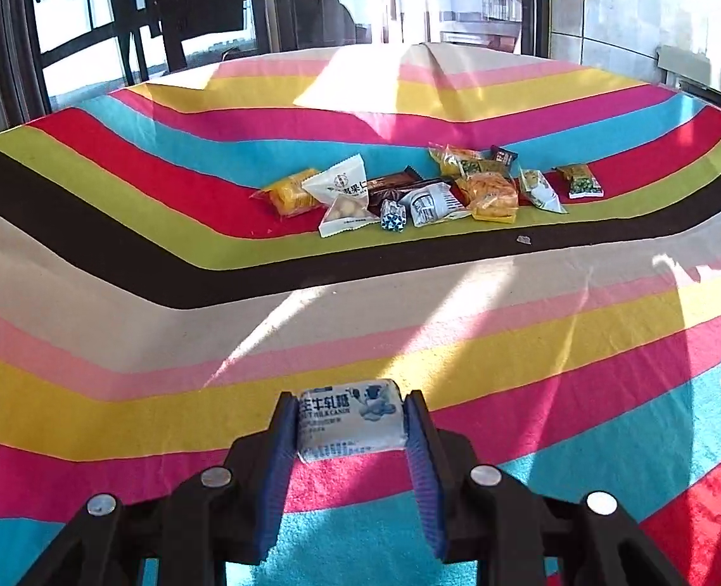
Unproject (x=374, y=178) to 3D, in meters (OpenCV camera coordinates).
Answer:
(0.016, -0.127, 0.419)

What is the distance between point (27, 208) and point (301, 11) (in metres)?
0.60

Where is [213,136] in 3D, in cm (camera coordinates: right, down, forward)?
(-16.2, -17.5, 38.8)

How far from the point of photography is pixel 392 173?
1.435 feet

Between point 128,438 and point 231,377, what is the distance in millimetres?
77

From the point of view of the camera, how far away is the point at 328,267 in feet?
1.04

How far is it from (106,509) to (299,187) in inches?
13.20

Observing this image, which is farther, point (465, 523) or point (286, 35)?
point (286, 35)

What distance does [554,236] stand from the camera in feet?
1.13

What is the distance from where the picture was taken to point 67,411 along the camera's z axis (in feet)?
0.59

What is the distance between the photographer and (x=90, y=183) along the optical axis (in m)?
0.23

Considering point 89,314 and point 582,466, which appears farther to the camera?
point 89,314

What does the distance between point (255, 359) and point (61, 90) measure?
8.990ft

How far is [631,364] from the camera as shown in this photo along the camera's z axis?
0.21 m

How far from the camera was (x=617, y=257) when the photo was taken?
31.4 cm

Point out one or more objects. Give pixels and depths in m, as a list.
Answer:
- white candy pack [348,417]: 0.110 m
- counter [101,284]: 0.228 m

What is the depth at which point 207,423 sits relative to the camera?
0.660ft
